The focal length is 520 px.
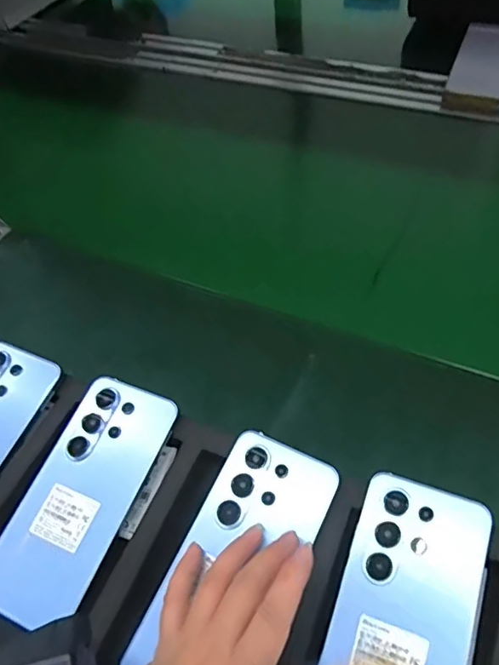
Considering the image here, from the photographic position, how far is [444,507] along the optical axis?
33.1 centimetres

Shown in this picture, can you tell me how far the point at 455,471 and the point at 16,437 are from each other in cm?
33.7

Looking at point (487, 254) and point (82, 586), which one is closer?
point (82, 586)

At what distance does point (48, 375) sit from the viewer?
0.433 m

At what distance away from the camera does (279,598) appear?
282 mm

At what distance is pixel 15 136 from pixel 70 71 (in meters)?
0.189

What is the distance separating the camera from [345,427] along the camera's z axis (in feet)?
1.383

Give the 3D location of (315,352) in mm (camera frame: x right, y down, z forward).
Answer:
(60, 18, 467)

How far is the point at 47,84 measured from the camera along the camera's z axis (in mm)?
1088

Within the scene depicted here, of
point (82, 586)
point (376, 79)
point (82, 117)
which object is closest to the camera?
point (82, 586)

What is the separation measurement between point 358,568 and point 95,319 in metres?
0.331

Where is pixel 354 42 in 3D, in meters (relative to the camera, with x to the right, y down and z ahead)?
(0.251, -0.688, 1.224)

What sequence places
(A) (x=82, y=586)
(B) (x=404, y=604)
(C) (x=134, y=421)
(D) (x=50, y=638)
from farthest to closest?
(C) (x=134, y=421)
(A) (x=82, y=586)
(B) (x=404, y=604)
(D) (x=50, y=638)

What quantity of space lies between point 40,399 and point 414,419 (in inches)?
11.83

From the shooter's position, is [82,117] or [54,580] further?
[82,117]

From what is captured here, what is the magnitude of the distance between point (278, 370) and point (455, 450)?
157 mm

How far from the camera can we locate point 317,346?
0.472 metres

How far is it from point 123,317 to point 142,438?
0.160 metres

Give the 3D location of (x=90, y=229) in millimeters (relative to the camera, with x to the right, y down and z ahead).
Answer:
(-448, -292, 1499)

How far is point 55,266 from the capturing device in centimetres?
56.6

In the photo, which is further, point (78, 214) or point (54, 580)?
point (78, 214)

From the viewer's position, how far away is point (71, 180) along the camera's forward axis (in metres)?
1.317

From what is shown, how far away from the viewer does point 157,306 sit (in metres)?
0.515
